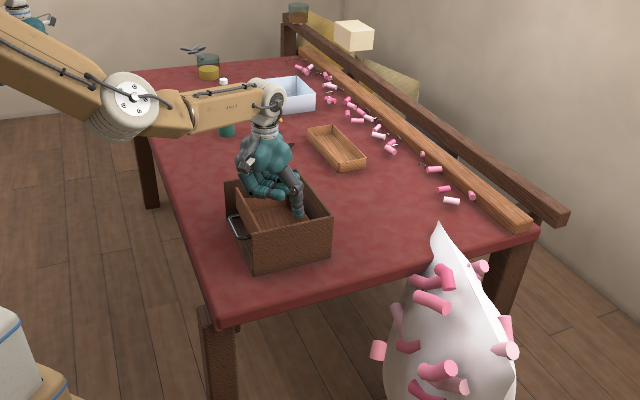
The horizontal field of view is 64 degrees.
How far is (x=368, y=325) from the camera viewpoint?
2174 mm

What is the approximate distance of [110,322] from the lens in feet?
6.96

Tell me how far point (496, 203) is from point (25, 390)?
138.2 cm

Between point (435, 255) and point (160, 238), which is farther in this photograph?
point (160, 238)

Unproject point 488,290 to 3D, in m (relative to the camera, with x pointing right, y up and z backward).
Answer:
(0.569, -0.306, -1.738)

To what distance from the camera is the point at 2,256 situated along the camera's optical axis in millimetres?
2426

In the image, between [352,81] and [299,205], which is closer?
[299,205]

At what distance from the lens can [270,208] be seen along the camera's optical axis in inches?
59.39

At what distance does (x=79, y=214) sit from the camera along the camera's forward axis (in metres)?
2.73

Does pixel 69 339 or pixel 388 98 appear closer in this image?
pixel 69 339

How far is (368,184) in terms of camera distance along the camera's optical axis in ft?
5.61

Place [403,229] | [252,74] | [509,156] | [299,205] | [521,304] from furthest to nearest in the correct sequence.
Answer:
[509,156]
[252,74]
[521,304]
[403,229]
[299,205]

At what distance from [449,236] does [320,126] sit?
2.326 ft

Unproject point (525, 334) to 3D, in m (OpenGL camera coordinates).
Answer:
(0.869, -0.569, -2.174)

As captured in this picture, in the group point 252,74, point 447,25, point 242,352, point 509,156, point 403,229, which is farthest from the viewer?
point 447,25

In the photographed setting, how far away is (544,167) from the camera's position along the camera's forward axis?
2580 millimetres

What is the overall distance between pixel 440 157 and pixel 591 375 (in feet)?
3.53

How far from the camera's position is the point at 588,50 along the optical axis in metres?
2.23

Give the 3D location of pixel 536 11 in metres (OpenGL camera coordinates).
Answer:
(1.028, 0.895, -2.443)

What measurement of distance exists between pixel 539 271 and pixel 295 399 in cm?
138.5

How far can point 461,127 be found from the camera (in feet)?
10.23

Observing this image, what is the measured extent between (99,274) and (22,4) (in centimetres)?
131.3

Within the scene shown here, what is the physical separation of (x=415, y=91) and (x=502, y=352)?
2093 mm
